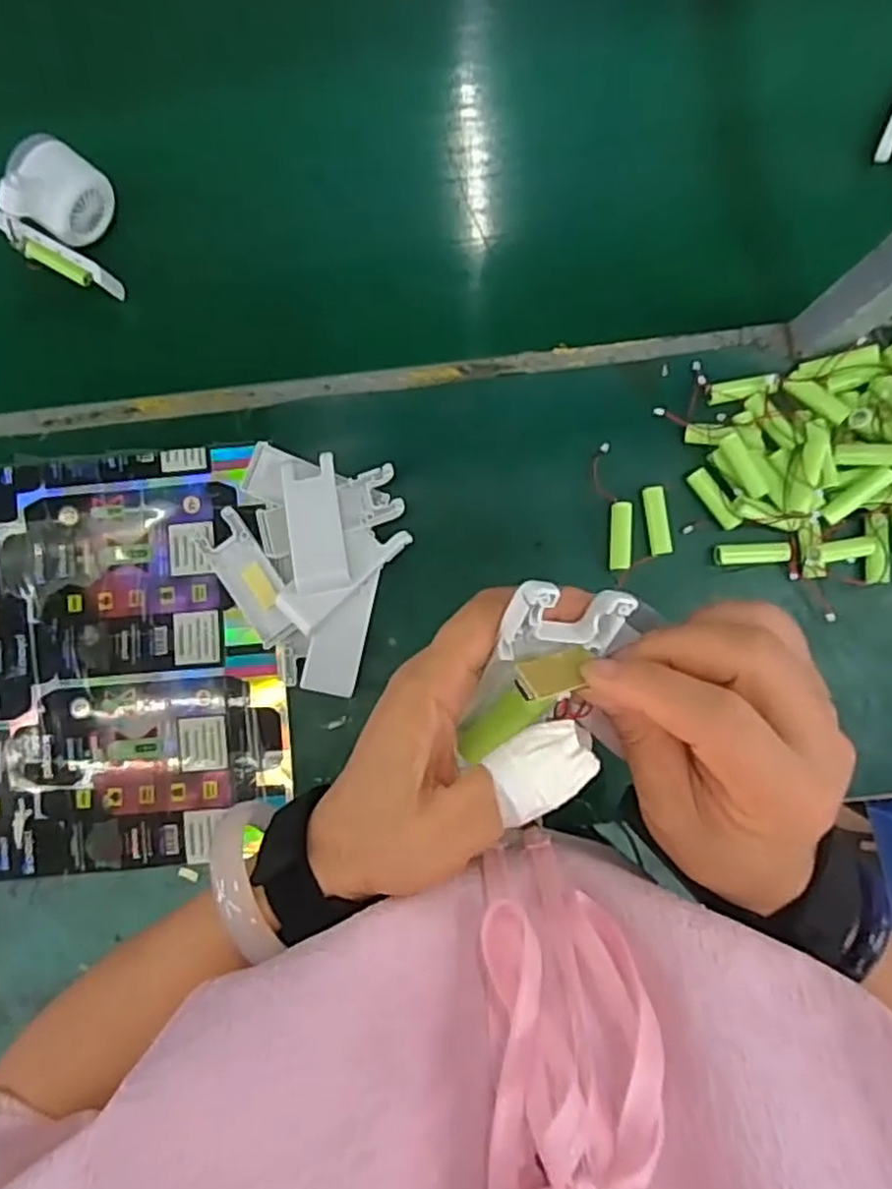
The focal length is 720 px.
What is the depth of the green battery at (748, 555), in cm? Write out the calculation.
Edge pixels: (713, 556), (792, 552)
Actual size ≈ 5.7 cm
Apparent size = √((792 - 713)² + (556 - 552)²) = 79 px
Distance = focal length · actual size / apparent size = 720 · 5.7 / 79 = 51.9 cm
